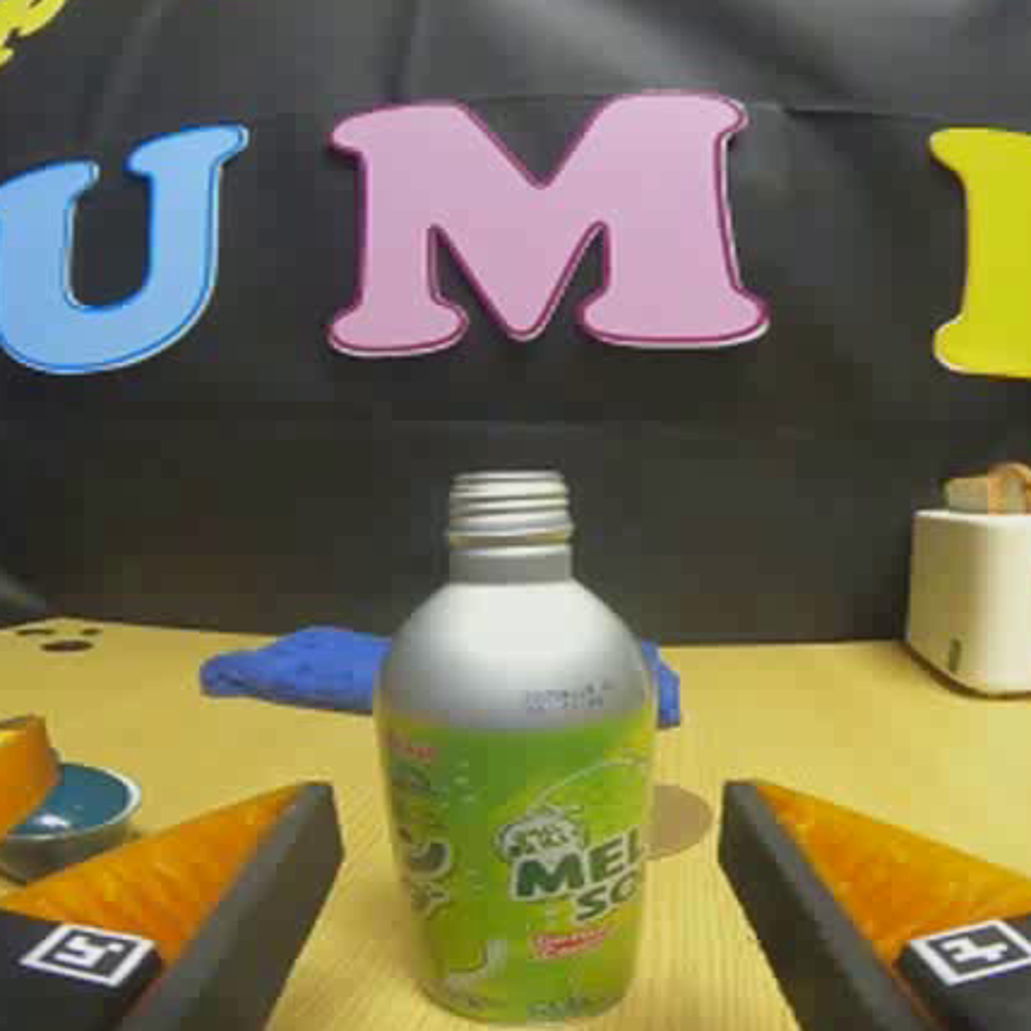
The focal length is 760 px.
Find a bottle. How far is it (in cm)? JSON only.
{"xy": [520, 787], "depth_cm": 17.1}
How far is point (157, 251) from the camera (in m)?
0.652
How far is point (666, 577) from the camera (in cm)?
68.6
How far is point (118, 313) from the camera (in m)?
0.656
